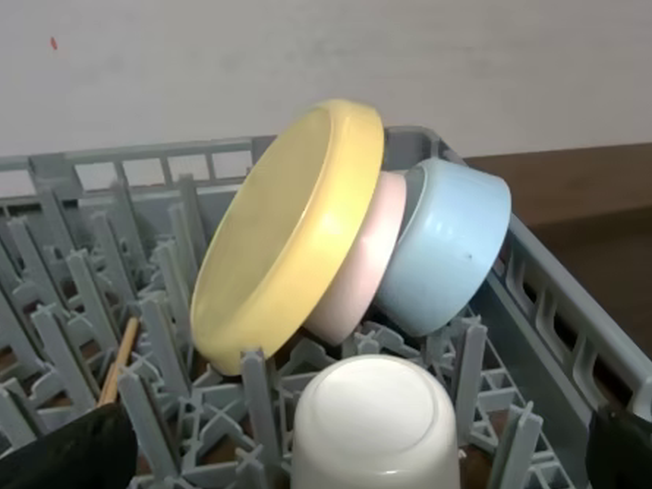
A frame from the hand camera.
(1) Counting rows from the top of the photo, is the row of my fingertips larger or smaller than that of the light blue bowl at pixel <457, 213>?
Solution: larger
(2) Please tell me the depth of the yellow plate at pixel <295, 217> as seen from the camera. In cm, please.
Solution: 22.8 centimetres
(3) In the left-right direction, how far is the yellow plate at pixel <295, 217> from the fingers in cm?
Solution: left: 2.8 centimetres
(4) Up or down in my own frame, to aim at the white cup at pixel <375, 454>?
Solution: down
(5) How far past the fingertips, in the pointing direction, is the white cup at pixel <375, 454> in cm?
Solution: 4.1 centimetres
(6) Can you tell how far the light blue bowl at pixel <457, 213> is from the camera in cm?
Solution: 26.5 centimetres
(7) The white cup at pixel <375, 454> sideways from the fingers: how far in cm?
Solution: right: 0.8 centimetres
